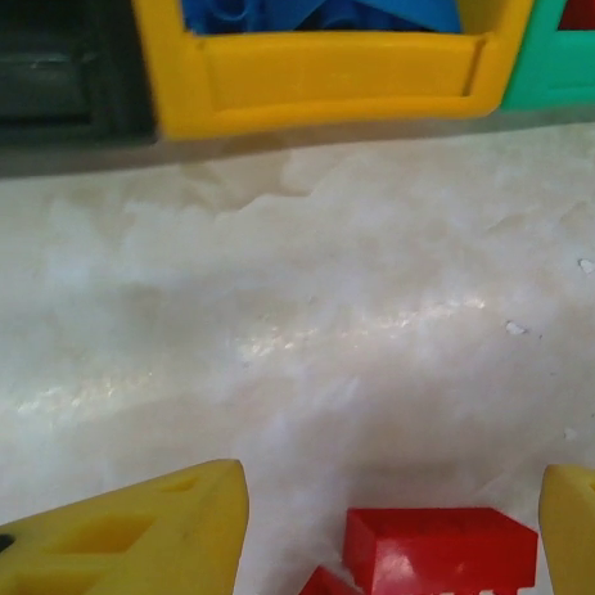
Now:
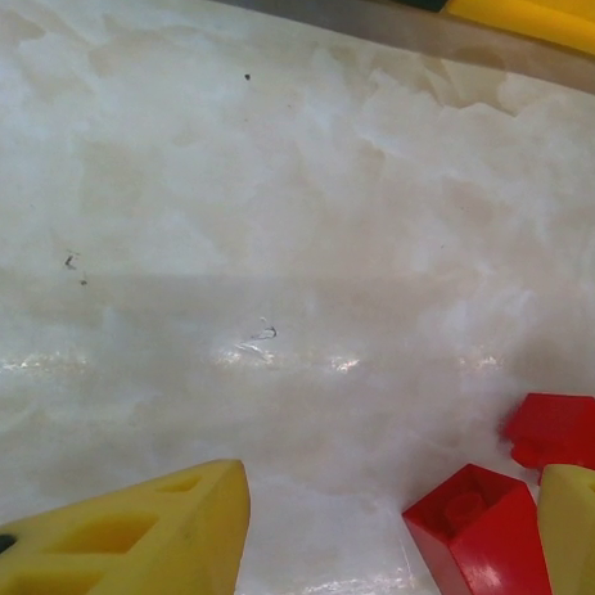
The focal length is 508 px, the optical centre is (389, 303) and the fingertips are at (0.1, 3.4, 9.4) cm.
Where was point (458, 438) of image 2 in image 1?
[298, 551]
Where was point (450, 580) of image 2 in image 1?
out of view
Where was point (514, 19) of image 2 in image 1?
[244, 126]
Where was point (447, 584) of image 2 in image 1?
out of view
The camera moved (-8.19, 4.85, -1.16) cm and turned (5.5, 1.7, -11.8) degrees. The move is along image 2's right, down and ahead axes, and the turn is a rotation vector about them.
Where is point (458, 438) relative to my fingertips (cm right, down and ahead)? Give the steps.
Same point in image 1: (298, 551)
Lens distortion: small
With the camera's turn undone = (298, 551) rotated by (-5.5, -1.7, 11.8) degrees = (220, 589)
Shift in x = 220 − 458 = -238 px
Pixels from centre = 220 − 389 = -169 px
Depth = (focal length × move right − pixels from centre × move ahead) / shift = (508 × (-8.19) − (-169) × (-1.16)) / (-238) = (-4160.52 − 196.04) / (-238) = -4356.56 / (-238) = 18.3 cm
Right of the camera = (x − centre x) × depth / focal length = (458 − 389) × 18.3 / 508 = 2.5 cm
Down from the camera = (y − centre y) × depth / focal length = (438 − 303) × 18.3 / 508 = 4.9 cm
From the fingertips = (right, down, depth) − fingertips = (2.5, 4.9, 18.3) − (0.1, 3.4, 9.4) = (2.4, 1.5, 8.9) cm
Is that point where the fingertips would close? no
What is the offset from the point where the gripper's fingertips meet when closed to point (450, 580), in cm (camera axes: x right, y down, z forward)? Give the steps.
Same point in image 1: out of view, so can't triangulate
Depth ≈ 15.5 cm
Right of the camera = (x − centre x) × depth / focal length = (450 − 389) × 15.5 / 508 = 1.9 cm
Down from the camera = (y − centre y) × depth / focal length = (580 − 303) × 15.5 / 508 = 8.5 cm
From the fingertips = (right, down, depth) − fingertips = (1.9, 8.5, 15.5) − (0.1, 3.4, 9.4) = (1.8, 5.1, 6.1) cm
Is that point where the fingertips would close? no
